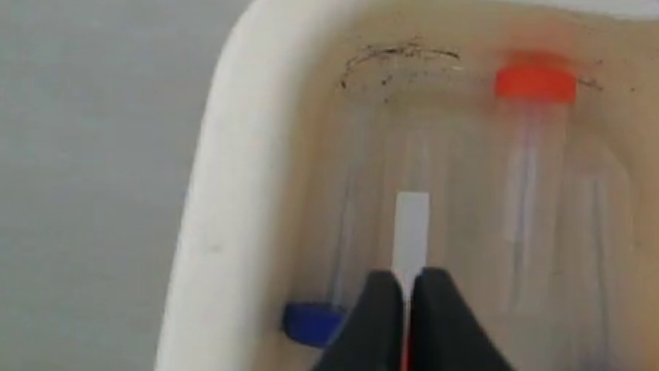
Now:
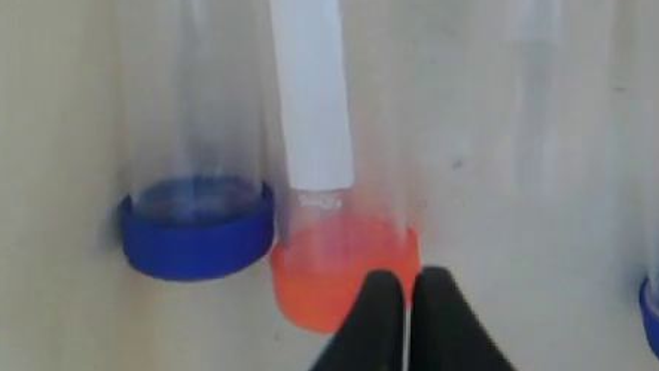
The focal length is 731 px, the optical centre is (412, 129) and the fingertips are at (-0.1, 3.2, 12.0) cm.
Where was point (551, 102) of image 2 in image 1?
[523, 274]
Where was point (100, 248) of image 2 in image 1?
[274, 322]
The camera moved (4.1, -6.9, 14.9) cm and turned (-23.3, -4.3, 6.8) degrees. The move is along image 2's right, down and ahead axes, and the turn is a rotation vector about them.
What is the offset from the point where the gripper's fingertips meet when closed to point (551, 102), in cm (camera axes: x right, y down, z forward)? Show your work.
Same point in image 1: (523, 274)
Lens distortion: small
With the camera's turn undone = (523, 274) rotated by (23.3, 4.3, -6.8) degrees = (580, -45)
Shift in y = -45 - 102 = -147 px
Pixels from centre = -45 - 129 = -174 px
Depth = (focal length · move down - pixels from centre · move ahead) / shift = (731 · (-6.9) - (-174) · 14.9) / (-147) = (-5043.9 - (-2592.6)) / (-147) = -2451.3 / (-147) = 16.7 cm
Right of the camera = (x - centre x) · depth / focal length = (551 - 412) · 16.7 / 731 = 3.2 cm
Down from the camera = (y - centre y) · depth / focal length = (102 - 129) · 16.7 / 731 = -0.6 cm
Offset = (right, down, depth) - fingertips = (3.2, -0.6, 16.7) - (-0.1, 3.2, 12.0) = (3.3, -3.8, 4.7) cm
Would closing now pinch that exact spot? no
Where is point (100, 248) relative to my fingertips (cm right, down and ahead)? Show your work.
Same point in image 1: (274, 322)
Lens distortion: small
With the camera's turn undone = (274, 322) rotated by (23.3, 4.3, -6.8) degrees = (339, 31)
Shift in x = 339 - 100 = 239 px
Pixels from centre = 339 - 412 = -73 px
Depth = (focal length · move right - pixels from centre · move ahead) / shift = (731 · 4.1 - (-73) · 14.9) / 239 = (2997.1 - (-1087.7)) / 239 = 4084.8 / 239 = 17.1 cm
Right of the camera = (x - centre x) · depth / focal length = (100 - 412) · 17.1 / 731 = -7.3 cm
Down from the camera = (y - centre y) · depth / focal length = (248 - 129) · 17.1 / 731 = 2.8 cm
Offset = (right, down, depth) - fingertips = (-7.3, 2.8, 17.1) - (-0.1, 3.2, 12.0) = (-7.2, -0.4, 5.1) cm
Would closing now pinch that exact spot? no
